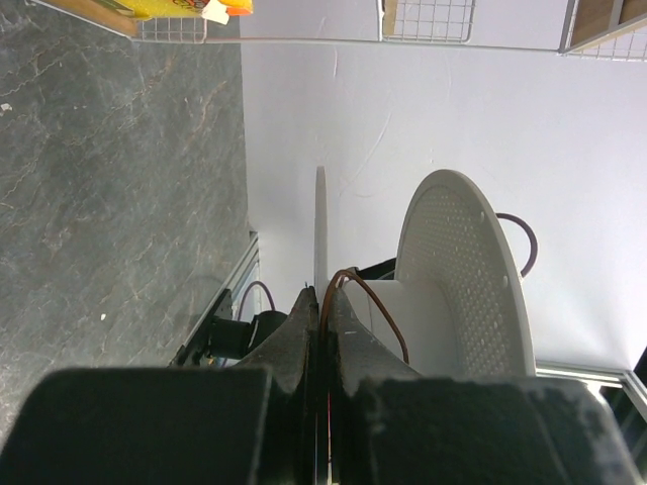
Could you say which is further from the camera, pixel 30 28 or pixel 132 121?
pixel 132 121

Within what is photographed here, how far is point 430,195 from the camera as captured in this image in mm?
212

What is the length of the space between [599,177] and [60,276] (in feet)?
2.937

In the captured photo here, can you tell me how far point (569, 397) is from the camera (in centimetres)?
3.2

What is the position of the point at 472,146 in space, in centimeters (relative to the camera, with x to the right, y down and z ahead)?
(27.8, -18.9, 76.8)

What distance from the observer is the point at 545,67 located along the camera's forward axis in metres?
0.693

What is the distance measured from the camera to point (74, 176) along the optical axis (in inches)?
12.97

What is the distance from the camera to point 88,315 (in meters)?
0.364

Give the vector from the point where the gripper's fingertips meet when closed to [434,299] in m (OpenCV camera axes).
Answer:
(0.053, 0.008, 0.041)

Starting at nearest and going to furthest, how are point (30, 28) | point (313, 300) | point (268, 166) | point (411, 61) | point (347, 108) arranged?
point (313, 300)
point (30, 28)
point (411, 61)
point (347, 108)
point (268, 166)

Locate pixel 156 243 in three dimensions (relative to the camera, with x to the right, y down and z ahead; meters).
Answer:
(-0.208, 0.000, 0.472)

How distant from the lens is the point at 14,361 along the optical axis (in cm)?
28.8

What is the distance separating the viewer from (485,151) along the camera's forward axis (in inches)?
30.31

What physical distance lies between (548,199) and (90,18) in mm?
810

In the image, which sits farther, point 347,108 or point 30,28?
point 347,108

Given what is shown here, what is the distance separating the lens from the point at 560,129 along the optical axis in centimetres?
74.0

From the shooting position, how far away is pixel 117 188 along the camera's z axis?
1.275 ft

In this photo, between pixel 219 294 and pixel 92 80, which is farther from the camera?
pixel 219 294

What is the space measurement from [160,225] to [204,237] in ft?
0.459

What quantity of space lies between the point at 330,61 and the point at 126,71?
0.418 meters

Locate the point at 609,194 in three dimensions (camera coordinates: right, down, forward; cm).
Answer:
(56.3, -9.9, 79.1)

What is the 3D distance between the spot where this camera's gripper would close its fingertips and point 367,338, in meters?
0.056

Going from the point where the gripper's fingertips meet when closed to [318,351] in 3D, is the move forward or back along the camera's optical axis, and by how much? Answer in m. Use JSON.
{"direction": "back", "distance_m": 0.057}

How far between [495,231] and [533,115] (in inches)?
27.93

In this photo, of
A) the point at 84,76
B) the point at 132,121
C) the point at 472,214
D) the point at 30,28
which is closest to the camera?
the point at 472,214

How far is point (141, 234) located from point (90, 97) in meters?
0.153

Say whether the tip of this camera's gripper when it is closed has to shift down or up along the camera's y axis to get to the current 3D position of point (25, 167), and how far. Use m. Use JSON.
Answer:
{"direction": "up", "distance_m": 0.074}
